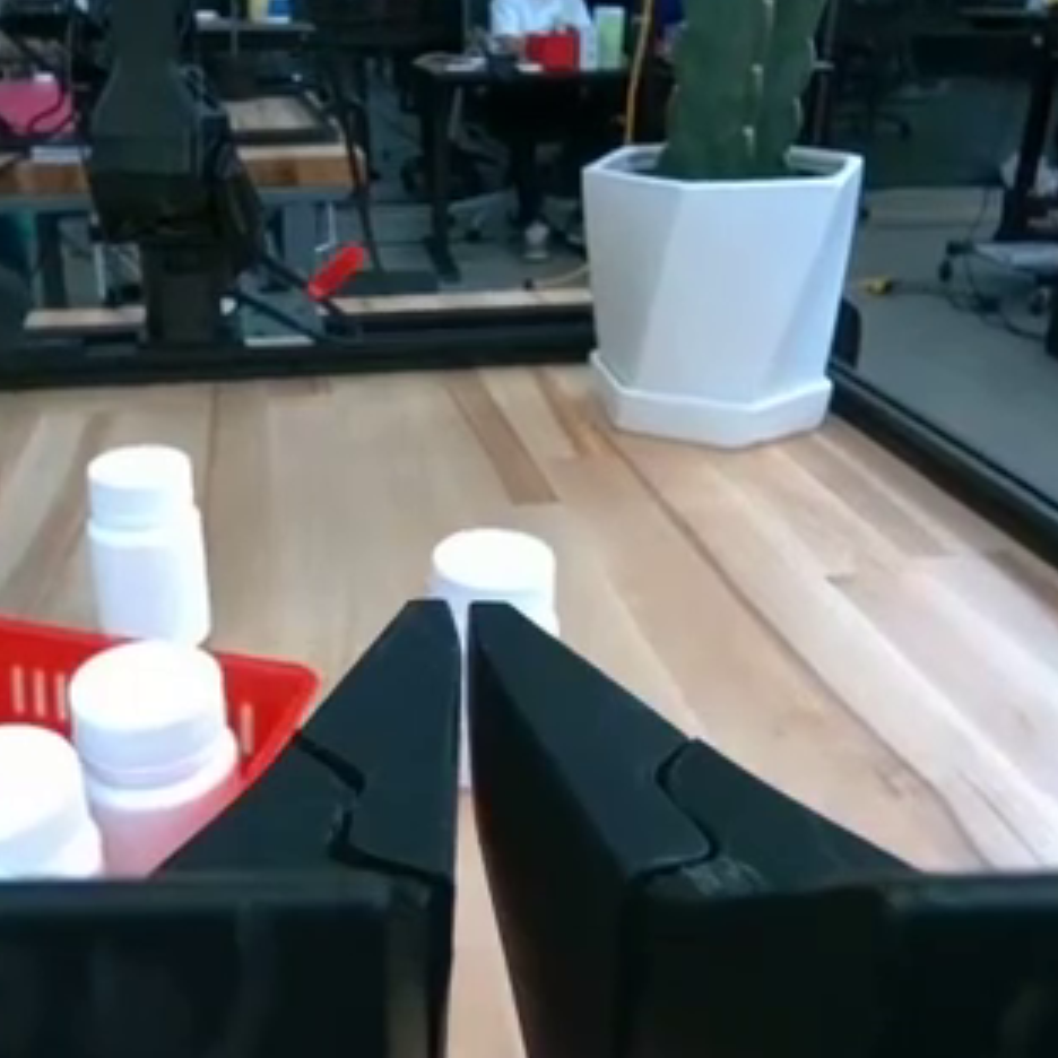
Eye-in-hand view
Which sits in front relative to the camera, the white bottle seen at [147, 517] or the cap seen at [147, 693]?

Looking at the white bottle seen at [147, 517] and the cap seen at [147, 693], the camera sits closer to the cap.

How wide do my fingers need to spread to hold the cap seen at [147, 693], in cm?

To grasp the cap seen at [147, 693], the gripper must open about 3 centimetres.

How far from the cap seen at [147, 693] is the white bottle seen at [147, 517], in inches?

The cap seen at [147, 693] lies at a distance from the white bottle seen at [147, 517] of about 5 inches.

